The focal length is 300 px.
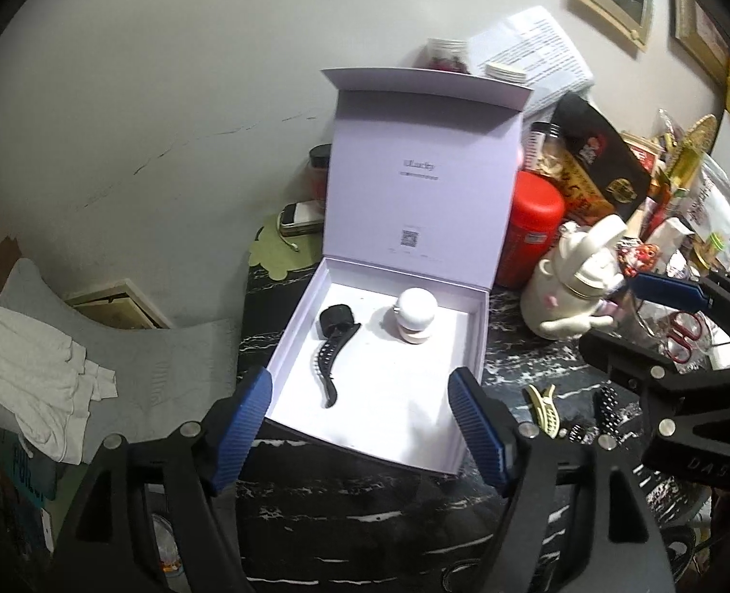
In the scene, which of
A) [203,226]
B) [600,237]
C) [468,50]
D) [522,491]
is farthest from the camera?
[203,226]

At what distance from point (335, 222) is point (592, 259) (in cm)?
31.9

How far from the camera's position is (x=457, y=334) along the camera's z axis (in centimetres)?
38.0

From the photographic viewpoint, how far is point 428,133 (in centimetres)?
29.8

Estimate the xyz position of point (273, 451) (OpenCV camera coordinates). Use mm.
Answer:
(-109, 188, 308)

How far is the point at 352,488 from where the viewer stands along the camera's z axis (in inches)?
11.03

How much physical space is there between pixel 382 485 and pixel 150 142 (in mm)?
634

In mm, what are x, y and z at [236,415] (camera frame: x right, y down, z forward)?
(-41, 38, 82)

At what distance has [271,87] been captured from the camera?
0.350 m

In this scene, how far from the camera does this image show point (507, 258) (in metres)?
0.372

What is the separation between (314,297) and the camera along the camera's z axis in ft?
1.277

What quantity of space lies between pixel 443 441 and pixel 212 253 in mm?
593

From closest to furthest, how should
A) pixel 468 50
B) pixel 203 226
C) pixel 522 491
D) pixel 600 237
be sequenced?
pixel 522 491 → pixel 600 237 → pixel 468 50 → pixel 203 226

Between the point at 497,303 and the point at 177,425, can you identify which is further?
the point at 177,425

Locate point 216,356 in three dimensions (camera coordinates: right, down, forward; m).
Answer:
(-0.391, 0.161, 0.697)

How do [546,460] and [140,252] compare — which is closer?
[546,460]

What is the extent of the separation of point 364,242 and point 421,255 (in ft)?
0.245

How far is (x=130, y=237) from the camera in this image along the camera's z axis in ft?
1.685

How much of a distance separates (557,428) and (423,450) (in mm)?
169

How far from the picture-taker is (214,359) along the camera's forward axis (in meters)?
0.692

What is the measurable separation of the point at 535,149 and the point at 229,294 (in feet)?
2.449

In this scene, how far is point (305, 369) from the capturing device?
0.366 meters

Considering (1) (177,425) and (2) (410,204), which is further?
(1) (177,425)
